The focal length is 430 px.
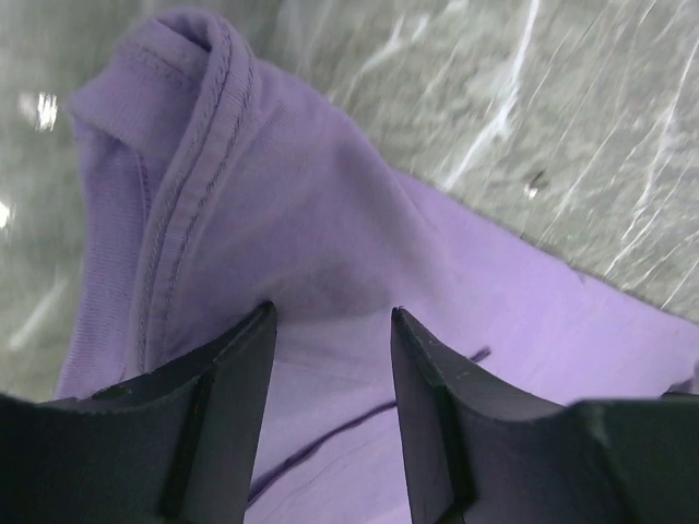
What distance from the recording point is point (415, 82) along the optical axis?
13.8 centimetres

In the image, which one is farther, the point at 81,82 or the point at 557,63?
the point at 557,63

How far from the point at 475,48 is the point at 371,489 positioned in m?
0.224

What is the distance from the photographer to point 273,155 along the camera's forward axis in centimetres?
12.0

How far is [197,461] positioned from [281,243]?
74mm

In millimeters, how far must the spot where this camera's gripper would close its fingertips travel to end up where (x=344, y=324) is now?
22

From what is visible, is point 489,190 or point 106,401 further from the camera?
point 489,190

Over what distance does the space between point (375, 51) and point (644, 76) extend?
13.9 cm

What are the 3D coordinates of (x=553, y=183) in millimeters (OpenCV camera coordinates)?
(93, -37, 193)

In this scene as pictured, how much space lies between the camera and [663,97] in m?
0.200

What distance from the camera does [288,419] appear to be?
0.590ft

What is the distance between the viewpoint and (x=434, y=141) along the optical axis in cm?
15.2

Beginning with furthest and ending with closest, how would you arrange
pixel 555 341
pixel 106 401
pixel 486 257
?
pixel 555 341, pixel 486 257, pixel 106 401

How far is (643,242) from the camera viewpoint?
0.257m

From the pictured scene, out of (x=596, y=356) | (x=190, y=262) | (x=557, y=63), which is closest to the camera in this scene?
(x=190, y=262)

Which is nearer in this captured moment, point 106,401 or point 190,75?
point 106,401

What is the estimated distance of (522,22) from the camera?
14.6 centimetres

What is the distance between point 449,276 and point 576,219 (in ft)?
0.265

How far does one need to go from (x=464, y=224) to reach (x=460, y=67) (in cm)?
6.2

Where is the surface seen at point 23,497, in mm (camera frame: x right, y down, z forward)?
(-32, 23, 41)

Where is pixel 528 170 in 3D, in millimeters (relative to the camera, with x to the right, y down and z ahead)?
(77, -40, 181)

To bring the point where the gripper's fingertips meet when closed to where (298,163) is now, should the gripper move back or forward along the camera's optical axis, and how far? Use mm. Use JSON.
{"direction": "back", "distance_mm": 23}

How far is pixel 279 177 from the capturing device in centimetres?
12.5

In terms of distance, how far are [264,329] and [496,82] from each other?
118 millimetres

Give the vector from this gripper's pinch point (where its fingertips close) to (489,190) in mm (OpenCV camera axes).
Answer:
(65, -48, 27)

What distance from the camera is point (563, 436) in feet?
0.120

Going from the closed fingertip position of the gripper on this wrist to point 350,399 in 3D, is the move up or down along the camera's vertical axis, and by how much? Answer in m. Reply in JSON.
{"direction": "down", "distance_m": 0.043}
